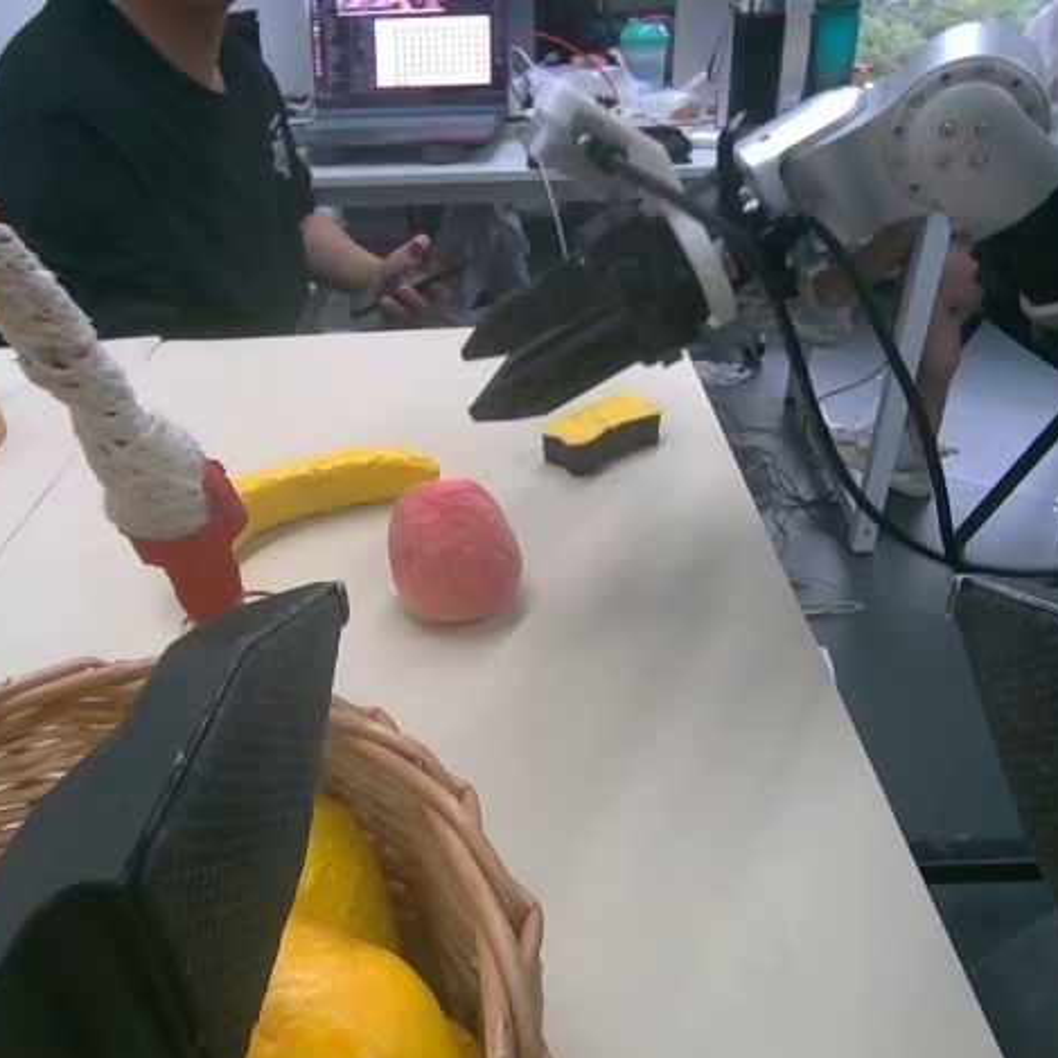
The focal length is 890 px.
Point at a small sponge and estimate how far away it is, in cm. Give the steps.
Location: (616, 427)
Edge pixels: (547, 457), (660, 411)
Size in pixels = √((660 − 547)² + (457 − 411)²) = 122 px
Real size ≈ 7.5 cm
Depth = focal length × real size / size in pixels = 890 × 7.5 / 122 = 54.7 cm
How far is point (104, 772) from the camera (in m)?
0.06
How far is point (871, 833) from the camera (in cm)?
30.7
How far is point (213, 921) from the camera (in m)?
0.07
